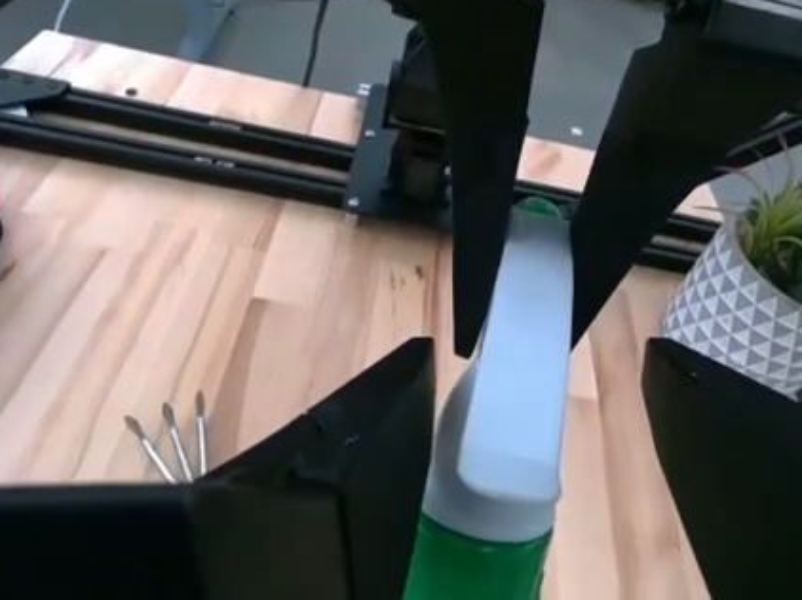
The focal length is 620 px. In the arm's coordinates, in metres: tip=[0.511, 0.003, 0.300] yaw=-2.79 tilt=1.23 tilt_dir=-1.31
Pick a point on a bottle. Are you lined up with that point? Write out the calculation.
Bottle: at (496, 445)
Going straight down, the gripper lands at: (544, 370)
Gap right in the picture ~ -0.013 m
Gap up in the picture ~ -0.026 m
Picture right, in the arm's axes = (cos(yaw), sin(yaw)) = (cos(-2.79), sin(-2.79)) = (-0.939, -0.344)
Picture up, in the arm's axes = (-sin(yaw), cos(yaw)) = (0.344, -0.939)
Move = gap right * picture right + gap up * picture up = -0.013 * (-0.939, -0.344) + (-0.026) * (0.344, -0.939) = (0.003, 0.029) m
Target = tip + move = (0.511, 0.003) + (0.003, 0.029) = (0.514, 0.032) m
Length of the move = sqrt(0.003**2 + 0.029**2) = 0.029 m
Lined up (within 0.02 m)? 0.029 >= 0.02, so no
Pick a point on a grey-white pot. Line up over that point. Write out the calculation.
Grey-white pot: at (734, 318)
Going straight down, the gripper lands at: (544, 370)
Gap right in the picture ~ 0.231 m
Gap up in the picture ~ 0.260 m
Picture right, in the arm's axes = (cos(yaw), sin(yaw)) = (cos(-2.79), sin(-2.79)) = (-0.939, -0.344)
Picture up, in the arm's axes = (-sin(yaw), cos(yaw)) = (0.344, -0.939)
Move = gap right * picture right + gap up * picture up = 0.231 * (-0.939, -0.344) + 0.260 * (0.344, -0.939) = (-0.127, -0.324) m
Target = tip + move = (0.511, 0.003) + (-0.127, -0.324) = (0.384, -0.321) m
Length of the move = sqrt((-0.127)**2 + (-0.324)**2) = 0.348 m
Lined up before moving (within 0.02 m)? 0.348 >= 0.02, so no
